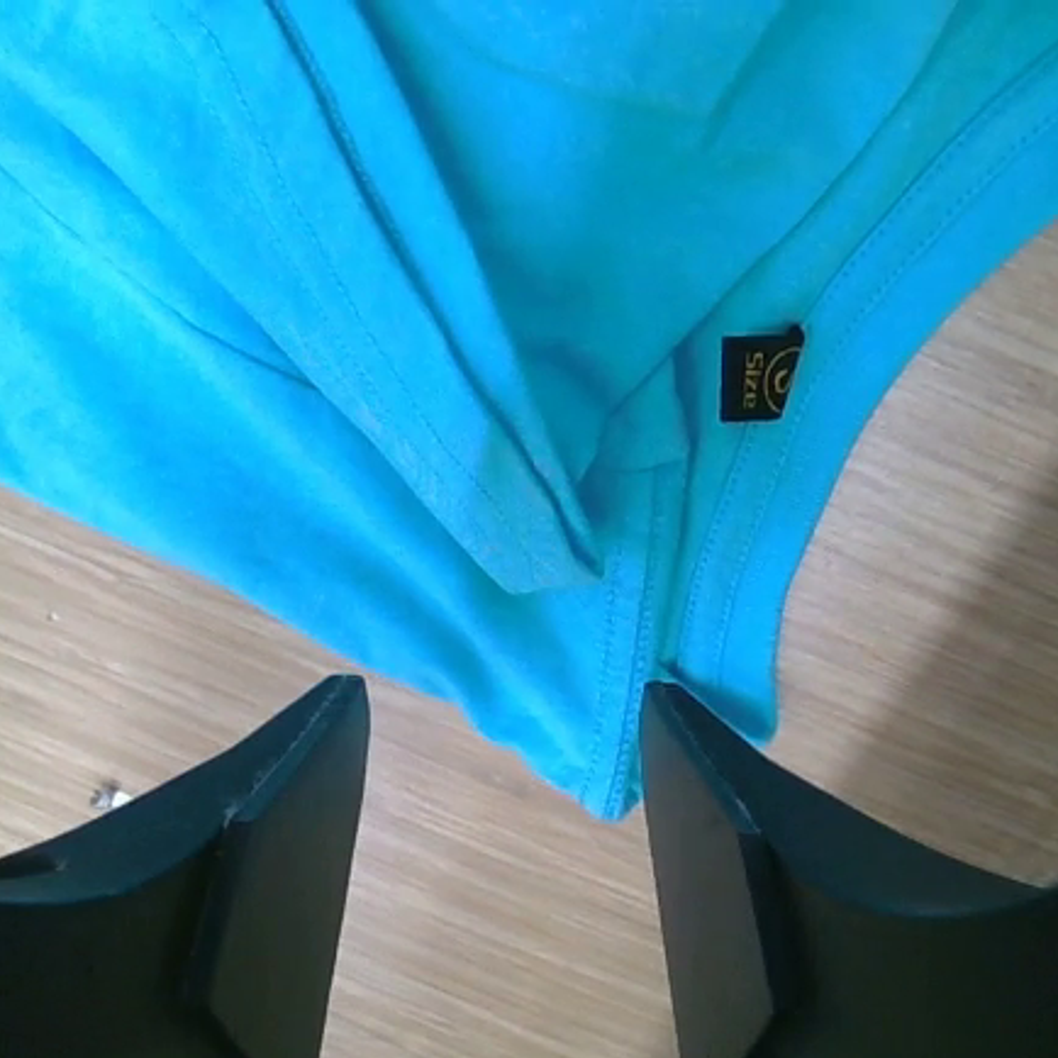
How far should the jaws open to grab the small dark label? 1.4 centimeters
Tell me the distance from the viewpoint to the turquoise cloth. 18.0 centimeters
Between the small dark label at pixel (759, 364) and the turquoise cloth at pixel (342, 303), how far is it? 8.1 centimeters
